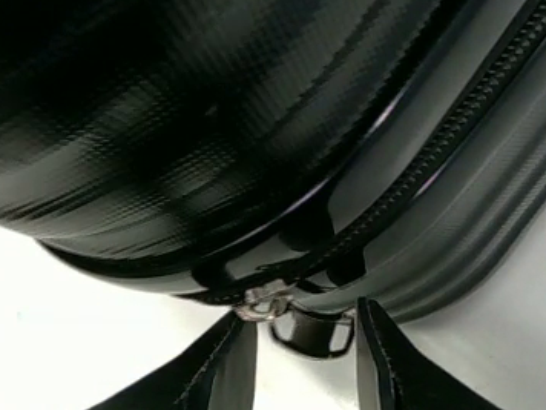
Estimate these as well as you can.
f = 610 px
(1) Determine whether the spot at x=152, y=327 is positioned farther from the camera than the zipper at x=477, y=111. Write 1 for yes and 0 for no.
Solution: 1
